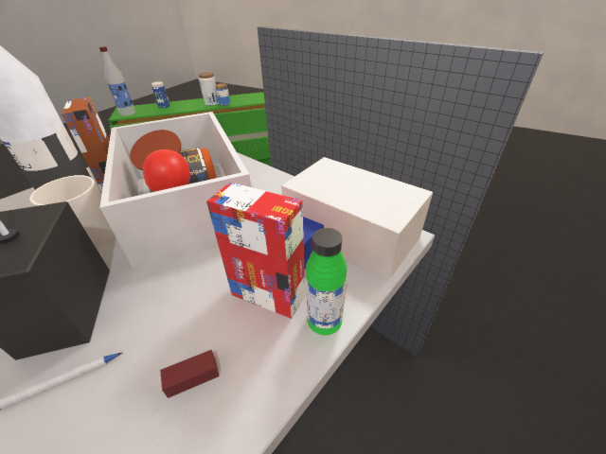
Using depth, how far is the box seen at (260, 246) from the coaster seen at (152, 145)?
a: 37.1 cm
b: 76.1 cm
a
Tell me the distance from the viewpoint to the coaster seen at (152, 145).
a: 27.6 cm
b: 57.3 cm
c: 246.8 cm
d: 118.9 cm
b
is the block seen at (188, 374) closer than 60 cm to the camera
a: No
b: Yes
b
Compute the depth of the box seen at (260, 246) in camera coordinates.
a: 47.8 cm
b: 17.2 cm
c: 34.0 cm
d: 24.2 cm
c
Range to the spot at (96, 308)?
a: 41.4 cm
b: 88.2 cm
a
